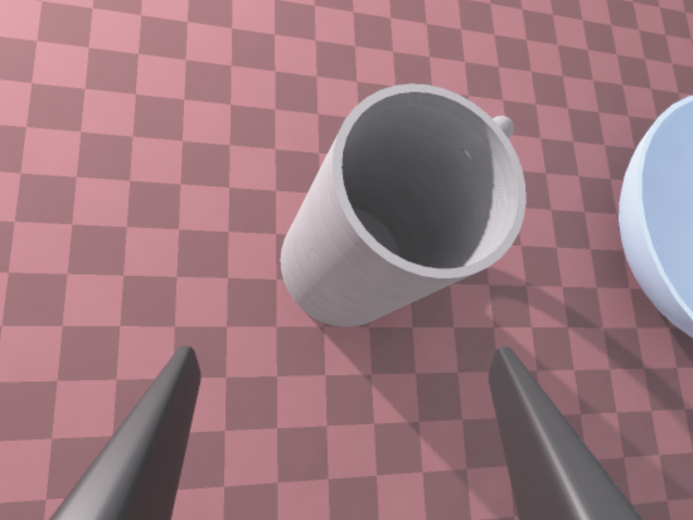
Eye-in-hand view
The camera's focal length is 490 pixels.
Q: What's the z-distance of the surface at (315, 361) from the camera in inches? Just the number.
A: 9.5
Q: What is the distance between the camera and the surface at (148, 344) in inches? Just the number.
A: 8.7
Q: Of the surface at (395, 106) and the surface at (451, 184), which is a longer way from the camera?
A: surface at (451, 184)
Q: In this picture, how far from the camera is the mug @ (408, 199) in inches? Just the number.
A: 9.2
Q: Give the depth of the surface at (343, 370) relative to the camera. I need it in inches. Just the number.
A: 9.6
Q: For this image, determine the depth of the surface at (305, 417). I need it in inches. Just the number.
A: 9.2
Q: How far off is the surface at (354, 389) from whoever took this picture in inches? Just the number.
A: 9.6
